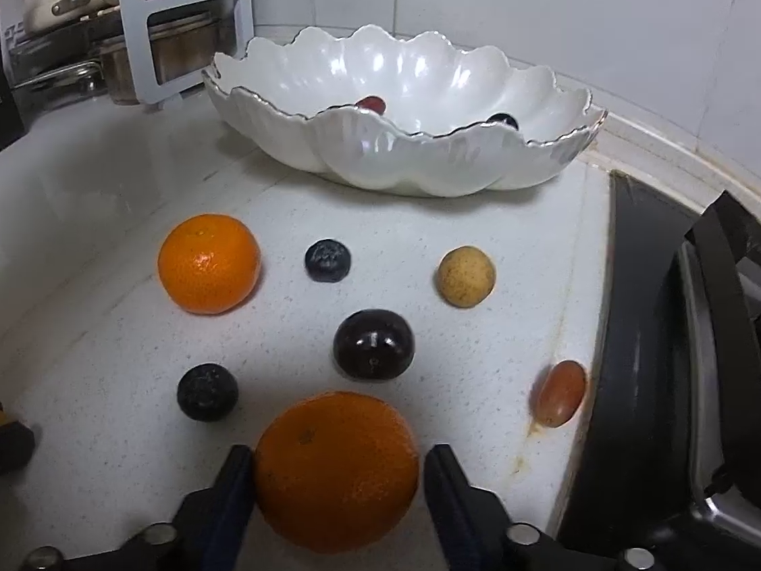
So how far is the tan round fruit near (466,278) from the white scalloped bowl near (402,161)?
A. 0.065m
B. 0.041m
A
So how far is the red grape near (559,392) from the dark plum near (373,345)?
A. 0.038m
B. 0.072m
B
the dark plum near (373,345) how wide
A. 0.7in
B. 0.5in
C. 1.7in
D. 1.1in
D
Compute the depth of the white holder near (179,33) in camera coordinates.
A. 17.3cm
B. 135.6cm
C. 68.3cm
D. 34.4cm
D
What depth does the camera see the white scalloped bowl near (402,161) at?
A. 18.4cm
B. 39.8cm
A
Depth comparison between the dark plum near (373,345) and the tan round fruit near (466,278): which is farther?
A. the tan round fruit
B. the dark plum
A
